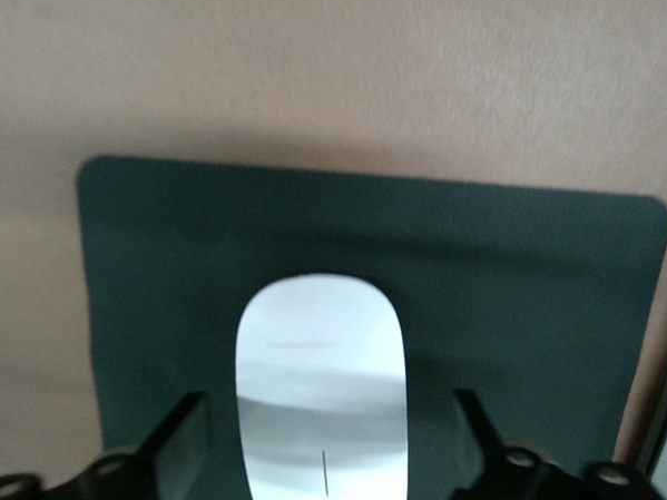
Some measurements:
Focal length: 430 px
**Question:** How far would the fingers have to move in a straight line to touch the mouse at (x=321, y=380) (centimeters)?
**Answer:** It measures 2.3 centimeters.

